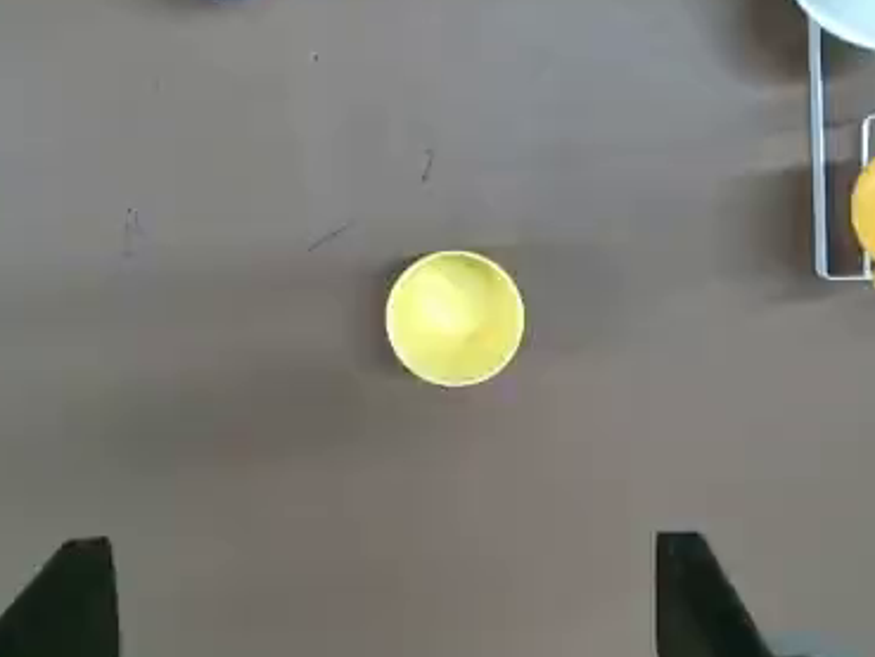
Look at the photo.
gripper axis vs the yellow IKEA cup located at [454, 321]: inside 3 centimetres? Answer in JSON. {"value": false}
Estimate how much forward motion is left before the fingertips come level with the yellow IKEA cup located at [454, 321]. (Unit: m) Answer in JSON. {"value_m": 0.403}
